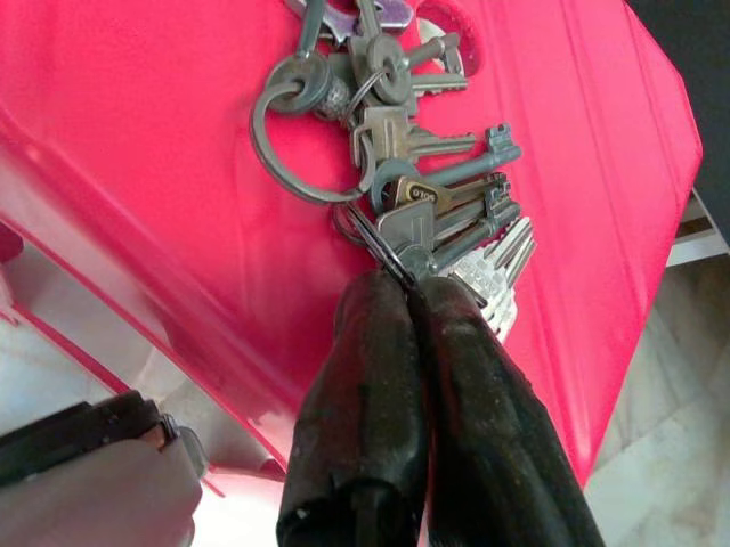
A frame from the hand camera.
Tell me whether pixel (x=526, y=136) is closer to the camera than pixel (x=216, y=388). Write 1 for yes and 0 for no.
0
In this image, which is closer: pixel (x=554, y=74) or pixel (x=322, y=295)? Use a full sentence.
Out of pixel (x=554, y=74) and pixel (x=322, y=295), closest to the camera is pixel (x=322, y=295).
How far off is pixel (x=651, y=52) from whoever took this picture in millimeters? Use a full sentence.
The range from the camera to pixel (x=651, y=52) is 214 mm.
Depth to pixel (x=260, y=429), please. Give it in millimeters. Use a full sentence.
The scene depth at pixel (x=260, y=429) is 123 mm.
